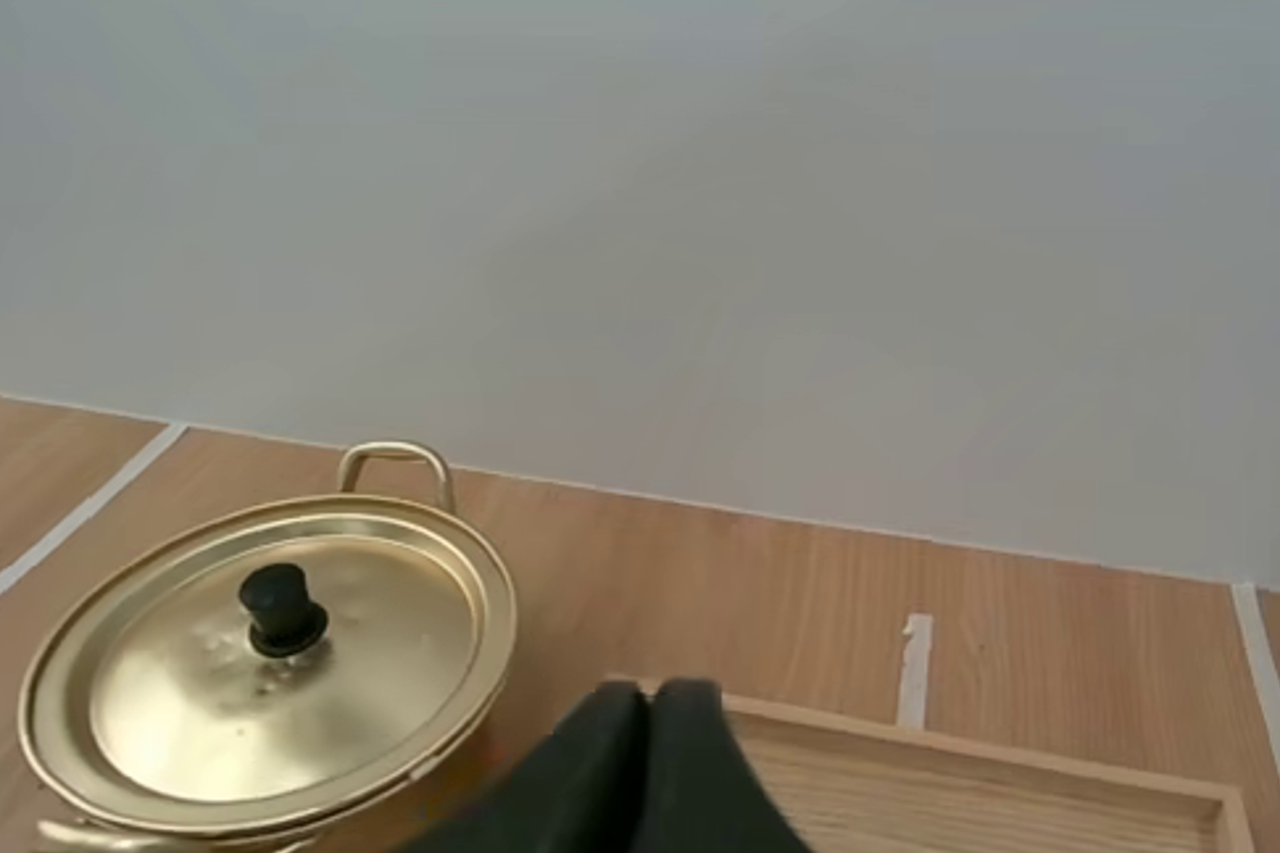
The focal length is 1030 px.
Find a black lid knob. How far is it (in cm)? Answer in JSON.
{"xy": [285, 622], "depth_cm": 36.3}
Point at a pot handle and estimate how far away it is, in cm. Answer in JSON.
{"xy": [399, 451], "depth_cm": 45.2}
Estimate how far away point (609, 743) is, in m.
0.10
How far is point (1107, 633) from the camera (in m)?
0.50
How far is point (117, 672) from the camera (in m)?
0.37
